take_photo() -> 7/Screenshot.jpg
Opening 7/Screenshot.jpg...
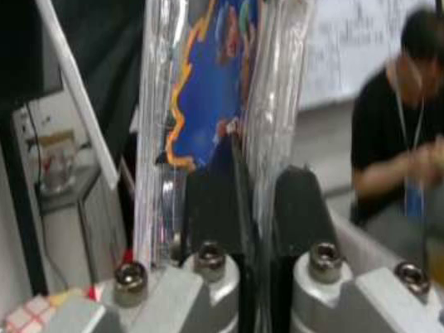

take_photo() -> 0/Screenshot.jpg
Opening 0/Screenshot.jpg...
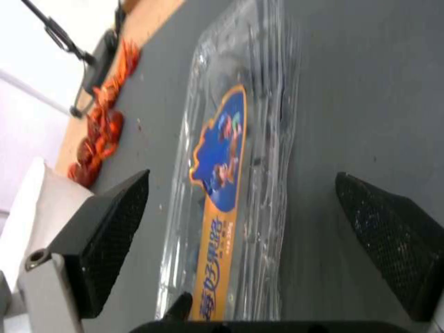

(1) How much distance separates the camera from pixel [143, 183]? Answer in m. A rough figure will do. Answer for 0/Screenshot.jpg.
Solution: 0.1
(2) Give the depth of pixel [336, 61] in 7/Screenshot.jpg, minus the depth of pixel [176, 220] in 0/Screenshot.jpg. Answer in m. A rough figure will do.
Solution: 2.3
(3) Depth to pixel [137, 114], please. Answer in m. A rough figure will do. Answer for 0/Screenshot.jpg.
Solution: 0.4
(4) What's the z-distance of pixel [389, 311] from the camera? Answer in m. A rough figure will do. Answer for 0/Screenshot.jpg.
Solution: 0.1
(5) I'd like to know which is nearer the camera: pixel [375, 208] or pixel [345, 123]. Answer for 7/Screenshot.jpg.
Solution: pixel [375, 208]
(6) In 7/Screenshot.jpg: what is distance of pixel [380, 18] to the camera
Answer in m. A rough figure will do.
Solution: 2.5
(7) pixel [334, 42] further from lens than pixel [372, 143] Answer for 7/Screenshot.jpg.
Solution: yes
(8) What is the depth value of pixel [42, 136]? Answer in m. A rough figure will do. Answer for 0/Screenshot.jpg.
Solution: 1.0
